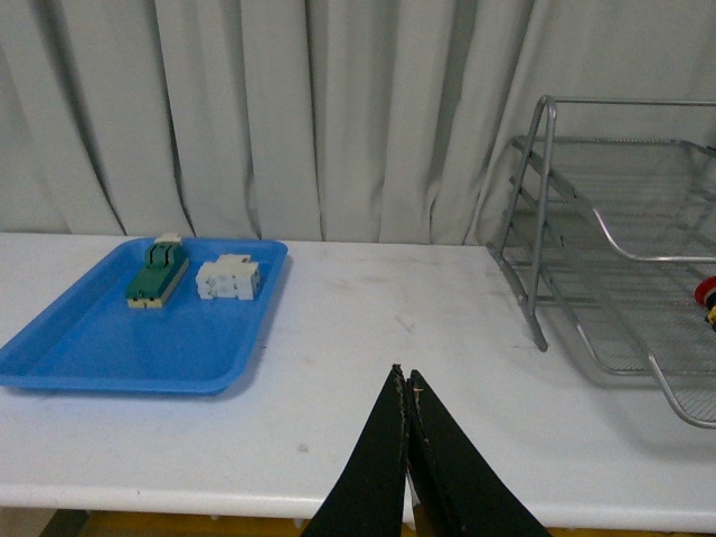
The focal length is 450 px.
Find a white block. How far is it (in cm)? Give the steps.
Location: (229, 279)
Edge pixels: (197, 276), (260, 278)
Apparent size = sqrt((260 - 197)^2 + (278 - 276)^2) = 63 px
Real size ≈ 8.5 cm
Distance from the camera = focal length * real size / apparent size = 450 * 8.5 / 63 = 60.7 cm
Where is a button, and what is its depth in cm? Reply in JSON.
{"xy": [707, 293], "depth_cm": 44.1}
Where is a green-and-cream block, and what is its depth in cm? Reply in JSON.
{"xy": [158, 274], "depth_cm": 64.1}
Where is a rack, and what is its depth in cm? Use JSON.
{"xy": [543, 224], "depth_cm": 53.2}
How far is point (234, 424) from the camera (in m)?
0.421
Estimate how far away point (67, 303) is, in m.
0.564
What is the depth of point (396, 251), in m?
0.741
